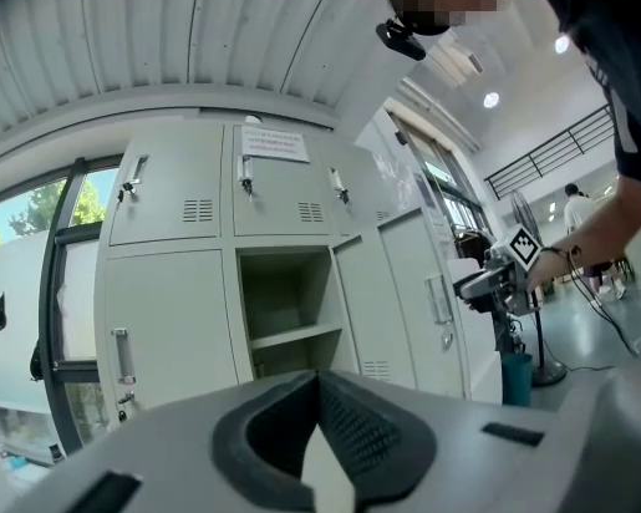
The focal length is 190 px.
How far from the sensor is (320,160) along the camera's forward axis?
62.4 centimetres

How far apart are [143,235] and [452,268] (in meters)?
0.948

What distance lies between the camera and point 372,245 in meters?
0.428

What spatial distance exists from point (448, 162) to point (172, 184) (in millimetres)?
5576

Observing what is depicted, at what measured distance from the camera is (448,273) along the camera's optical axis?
1.047ft

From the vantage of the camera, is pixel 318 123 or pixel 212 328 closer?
pixel 212 328

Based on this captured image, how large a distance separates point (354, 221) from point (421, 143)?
4378 mm

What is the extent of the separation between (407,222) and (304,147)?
0.451 metres

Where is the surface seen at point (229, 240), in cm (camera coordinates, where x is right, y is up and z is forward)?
(-20.2, 3.8, 39.6)

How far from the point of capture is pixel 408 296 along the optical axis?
0.366 m

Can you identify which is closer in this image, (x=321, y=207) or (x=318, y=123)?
(x=321, y=207)

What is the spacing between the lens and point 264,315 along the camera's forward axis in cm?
71.9

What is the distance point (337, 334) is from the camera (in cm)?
51.5

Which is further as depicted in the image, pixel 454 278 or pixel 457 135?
pixel 457 135

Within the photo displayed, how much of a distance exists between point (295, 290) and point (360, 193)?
0.470 m

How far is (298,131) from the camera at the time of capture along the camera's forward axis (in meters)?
0.642

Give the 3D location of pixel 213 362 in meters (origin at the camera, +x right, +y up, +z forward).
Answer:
(-0.206, -0.200, 0.292)

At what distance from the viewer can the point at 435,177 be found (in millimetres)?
2886

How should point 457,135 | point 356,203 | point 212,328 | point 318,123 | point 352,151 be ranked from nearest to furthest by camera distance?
1. point 212,328
2. point 356,203
3. point 352,151
4. point 318,123
5. point 457,135

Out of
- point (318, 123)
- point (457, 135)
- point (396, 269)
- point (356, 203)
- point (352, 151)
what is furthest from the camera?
point (457, 135)

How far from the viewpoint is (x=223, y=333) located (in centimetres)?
32.2

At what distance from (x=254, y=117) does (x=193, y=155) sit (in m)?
0.312

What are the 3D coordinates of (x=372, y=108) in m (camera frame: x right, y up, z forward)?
(0.425, 1.213, 1.329)
